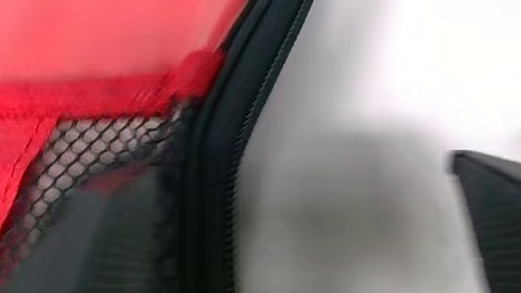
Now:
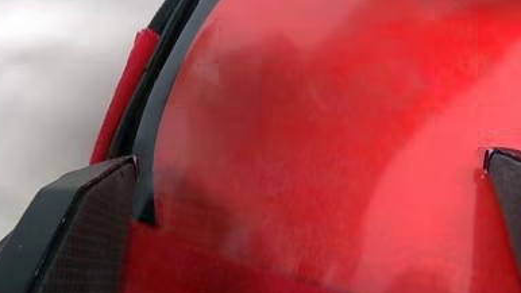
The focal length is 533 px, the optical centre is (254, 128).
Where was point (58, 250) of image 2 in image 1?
on the gripper
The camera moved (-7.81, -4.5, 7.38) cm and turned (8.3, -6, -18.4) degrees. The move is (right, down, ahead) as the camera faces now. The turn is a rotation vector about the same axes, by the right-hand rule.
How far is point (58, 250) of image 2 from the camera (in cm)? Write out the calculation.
In image 1: it moves with the camera, so can't triangulate
Depth ≈ 6.7 cm
